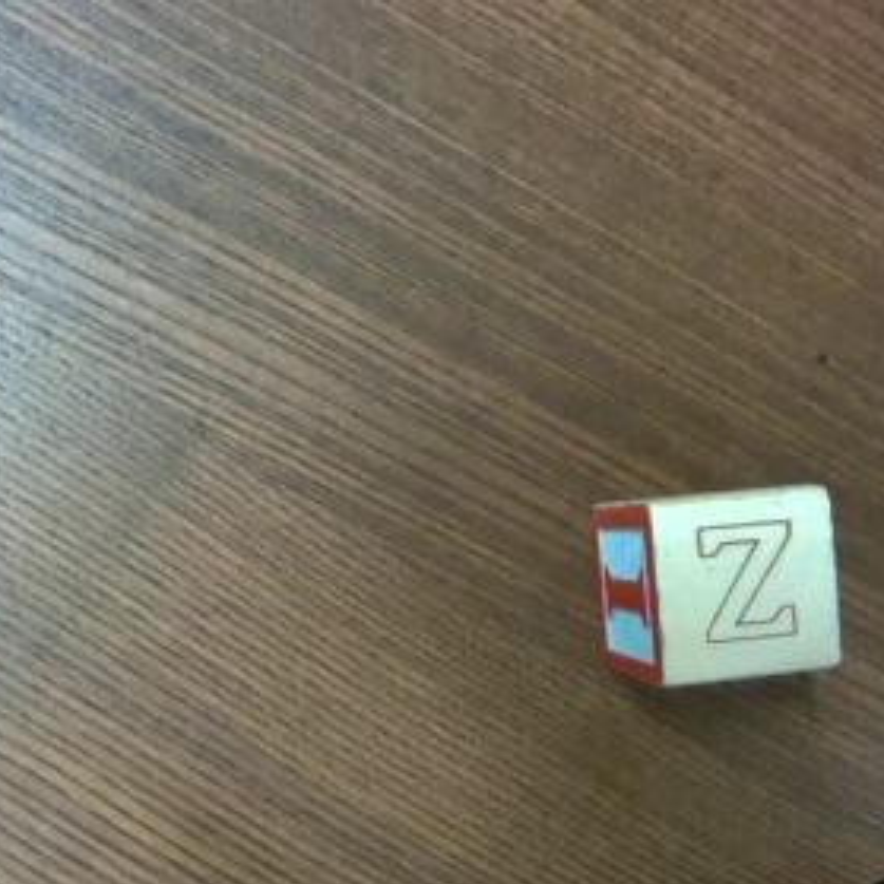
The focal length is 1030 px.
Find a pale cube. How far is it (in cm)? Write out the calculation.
Position in the image: (717, 559)
Edges: (603, 598), (834, 576)
Size in pixels = sqrt((834 - 603)^2 + (598 - 576)^2) = 232 px
Actual size ≈ 3.7 cm
Distance = focal length * actual size / size in pixels = 1030 * 3.7 / 232 = 16.4 cm
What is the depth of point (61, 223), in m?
0.18
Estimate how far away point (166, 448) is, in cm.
18.5
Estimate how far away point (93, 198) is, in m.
0.18
